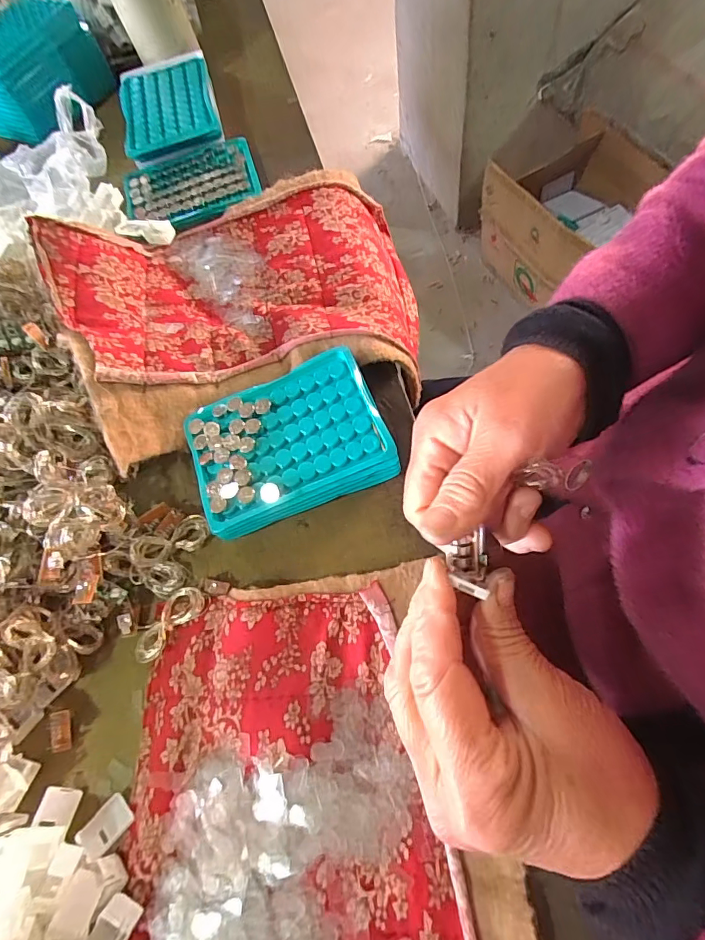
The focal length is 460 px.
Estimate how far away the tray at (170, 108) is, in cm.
49.4
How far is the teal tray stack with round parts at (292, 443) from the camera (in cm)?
32.5
